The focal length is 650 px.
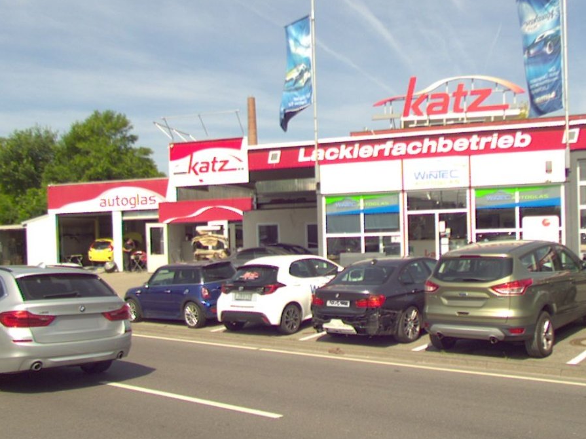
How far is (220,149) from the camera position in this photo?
22.7m

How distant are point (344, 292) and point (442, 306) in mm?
1968

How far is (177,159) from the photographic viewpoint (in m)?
23.2

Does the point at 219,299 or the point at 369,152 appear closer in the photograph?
the point at 219,299

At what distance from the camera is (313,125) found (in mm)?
21437

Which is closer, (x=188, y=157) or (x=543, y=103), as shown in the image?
(x=543, y=103)

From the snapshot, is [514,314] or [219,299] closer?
[514,314]

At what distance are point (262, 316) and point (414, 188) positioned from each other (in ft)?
31.5

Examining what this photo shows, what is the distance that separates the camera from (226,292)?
1351 cm

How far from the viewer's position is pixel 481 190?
20047 mm

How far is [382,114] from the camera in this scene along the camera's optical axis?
2694 cm

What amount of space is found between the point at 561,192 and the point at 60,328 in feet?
54.2

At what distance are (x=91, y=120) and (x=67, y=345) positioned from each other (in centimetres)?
4395

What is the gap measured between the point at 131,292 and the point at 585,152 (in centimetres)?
1609

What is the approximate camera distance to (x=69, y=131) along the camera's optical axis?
48.5m

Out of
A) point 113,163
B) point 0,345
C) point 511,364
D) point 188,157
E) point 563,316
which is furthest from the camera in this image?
point 113,163

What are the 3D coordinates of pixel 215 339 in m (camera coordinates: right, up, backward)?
(-1.48, -2.24, -12.37)

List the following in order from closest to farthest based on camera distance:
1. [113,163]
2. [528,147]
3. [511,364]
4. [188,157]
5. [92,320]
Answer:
[92,320] → [511,364] → [528,147] → [188,157] → [113,163]

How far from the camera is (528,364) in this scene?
8.48 metres

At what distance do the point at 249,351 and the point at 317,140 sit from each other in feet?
37.7

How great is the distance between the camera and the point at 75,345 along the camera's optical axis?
637 cm

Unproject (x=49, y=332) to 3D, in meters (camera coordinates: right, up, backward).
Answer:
(-2.47, -1.11, -6.59)

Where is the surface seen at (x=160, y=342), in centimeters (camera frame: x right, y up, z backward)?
(-145, -131, -709)
